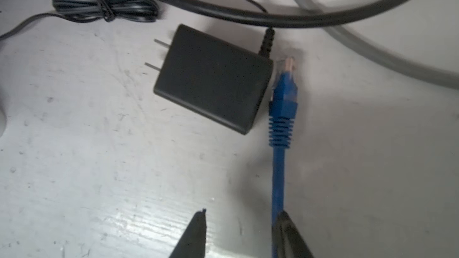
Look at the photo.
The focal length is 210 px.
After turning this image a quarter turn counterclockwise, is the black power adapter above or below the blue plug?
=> below
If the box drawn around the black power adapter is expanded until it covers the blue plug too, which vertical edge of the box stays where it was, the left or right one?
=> left
